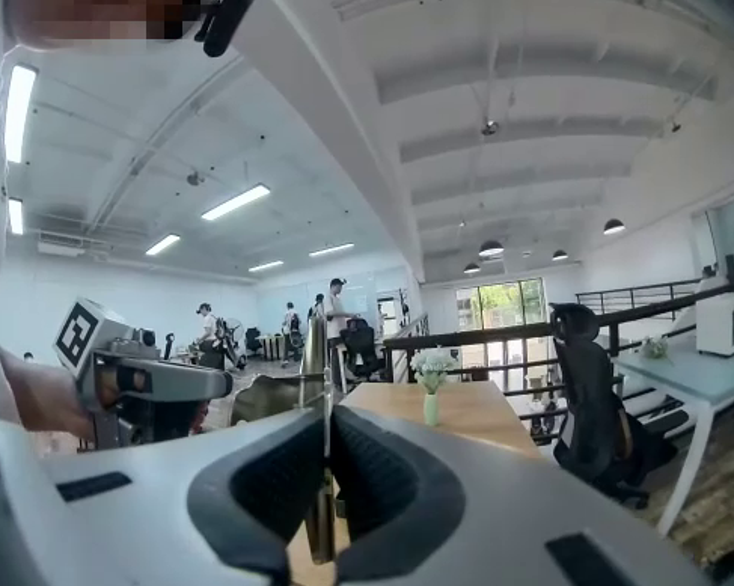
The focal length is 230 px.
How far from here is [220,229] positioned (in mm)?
4506

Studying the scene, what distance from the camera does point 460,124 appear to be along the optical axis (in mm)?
2871

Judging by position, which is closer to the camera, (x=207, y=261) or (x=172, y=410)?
(x=172, y=410)

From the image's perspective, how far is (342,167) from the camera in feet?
4.491

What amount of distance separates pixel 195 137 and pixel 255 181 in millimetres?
1298

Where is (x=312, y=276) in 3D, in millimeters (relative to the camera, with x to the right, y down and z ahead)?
(-1455, -453, 5985)

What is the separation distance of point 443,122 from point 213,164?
11.281ft

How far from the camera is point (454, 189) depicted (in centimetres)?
442.7

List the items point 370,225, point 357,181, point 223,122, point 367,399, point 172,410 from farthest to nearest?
point 370,225, point 223,122, point 357,181, point 367,399, point 172,410

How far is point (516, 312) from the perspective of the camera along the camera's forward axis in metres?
6.096

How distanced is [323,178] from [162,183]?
2.740 meters

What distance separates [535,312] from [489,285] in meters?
1.583

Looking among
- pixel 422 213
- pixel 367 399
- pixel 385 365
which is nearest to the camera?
pixel 367 399

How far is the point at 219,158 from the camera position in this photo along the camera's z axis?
102.22 inches

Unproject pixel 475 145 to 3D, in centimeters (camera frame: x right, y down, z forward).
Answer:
(177.1, -230.4, 315.0)

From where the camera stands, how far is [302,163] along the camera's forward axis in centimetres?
320.8

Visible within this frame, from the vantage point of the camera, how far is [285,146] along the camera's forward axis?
278.1 centimetres

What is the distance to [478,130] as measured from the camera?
300.7cm

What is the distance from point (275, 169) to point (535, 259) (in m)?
6.930

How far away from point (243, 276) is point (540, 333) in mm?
6574

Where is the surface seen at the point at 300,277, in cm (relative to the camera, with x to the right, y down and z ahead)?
(-179.9, -41.8, 599.9)

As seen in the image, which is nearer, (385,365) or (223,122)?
(223,122)

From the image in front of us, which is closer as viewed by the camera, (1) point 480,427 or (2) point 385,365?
(1) point 480,427
